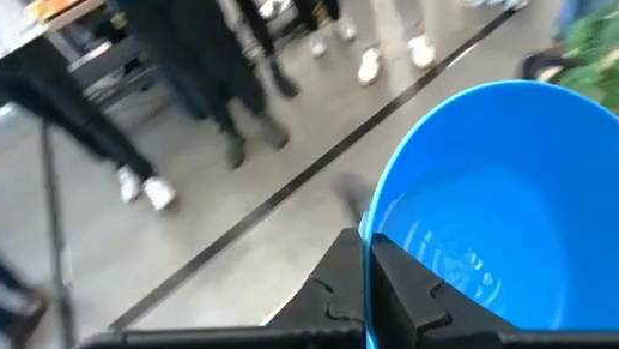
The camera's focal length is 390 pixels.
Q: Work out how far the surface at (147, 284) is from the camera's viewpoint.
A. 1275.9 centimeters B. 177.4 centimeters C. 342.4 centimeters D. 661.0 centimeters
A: B
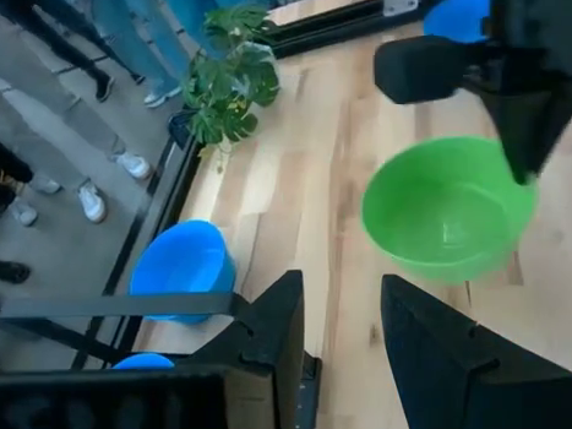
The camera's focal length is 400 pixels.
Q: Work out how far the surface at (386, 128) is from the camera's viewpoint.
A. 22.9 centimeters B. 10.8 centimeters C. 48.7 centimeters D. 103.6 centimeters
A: C
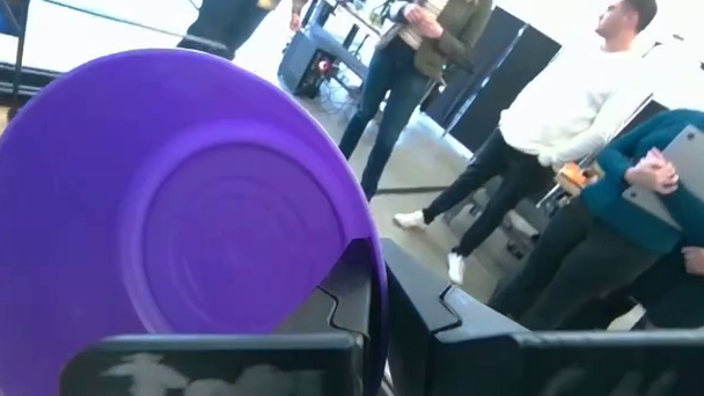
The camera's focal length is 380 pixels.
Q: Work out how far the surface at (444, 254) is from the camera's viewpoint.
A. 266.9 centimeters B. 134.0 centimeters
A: A
